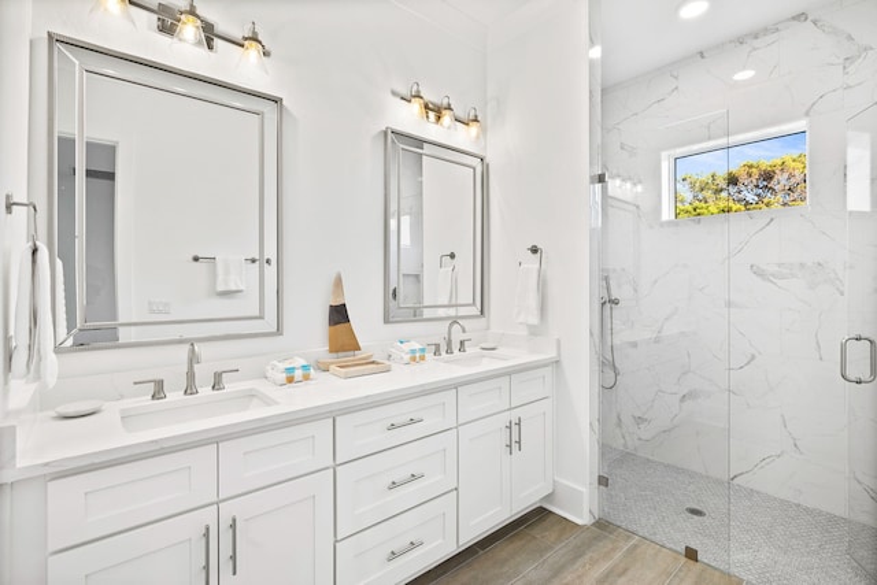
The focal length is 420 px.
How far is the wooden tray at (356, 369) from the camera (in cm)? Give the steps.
Endpoints: (330, 373), (390, 364)
True span ≈ 27.3 cm
Apparent span = sqrt((390 - 330)^2 + (373 - 364)^2) = 61 px
Depth = focal length * true span / apparent span = 420 * 27.3 / 61 = 188.0 cm
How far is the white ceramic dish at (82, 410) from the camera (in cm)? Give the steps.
Endpoints: (54, 414), (104, 404)
True span ≈ 15.6 cm
Apparent span = sqrt((104 - 54)^2 + (414 - 404)^2) = 51 px
Depth = focal length * true span / apparent span = 420 * 15.6 / 51 = 128.5 cm
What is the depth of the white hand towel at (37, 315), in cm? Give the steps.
Endpoints: (39, 241), (33, 381)
True span ≈ 35.8 cm
Apparent span = sqrt((39 - 33)^2 + (381 - 241)^2) = 140 px
Depth = focal length * true span / apparent span = 420 * 35.8 / 140 = 107.4 cm
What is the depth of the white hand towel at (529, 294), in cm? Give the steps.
Endpoints: (529, 263), (528, 325)
True span ≈ 35.5 cm
Apparent span = sqrt((529 - 528)^2 + (325 - 263)^2) = 62 px
Depth = focal length * true span / apparent span = 420 * 35.5 / 62 = 240.5 cm
